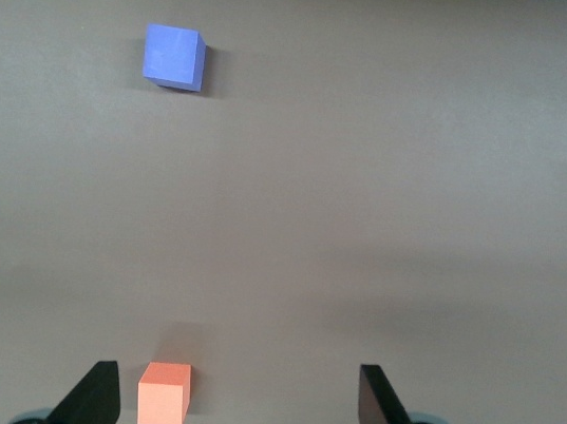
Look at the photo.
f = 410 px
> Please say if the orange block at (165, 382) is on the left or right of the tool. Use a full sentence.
Relative to the gripper, the orange block at (165, 382) is on the left.
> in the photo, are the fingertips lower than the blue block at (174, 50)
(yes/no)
Yes.
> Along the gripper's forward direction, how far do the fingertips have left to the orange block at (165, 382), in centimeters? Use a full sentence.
The gripper's remaining advance to be level with the orange block at (165, 382) is 36.9 cm.
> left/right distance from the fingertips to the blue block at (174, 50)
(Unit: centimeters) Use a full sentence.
Taken left-right from the claw, the blue block at (174, 50) is located 9.6 cm left.
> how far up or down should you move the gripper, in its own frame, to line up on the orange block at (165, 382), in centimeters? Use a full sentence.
For the arm to point straight at the orange block at (165, 382), its up/down shift in the tool frame is 20.1 cm down.
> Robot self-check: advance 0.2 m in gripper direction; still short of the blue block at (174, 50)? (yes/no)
Yes.
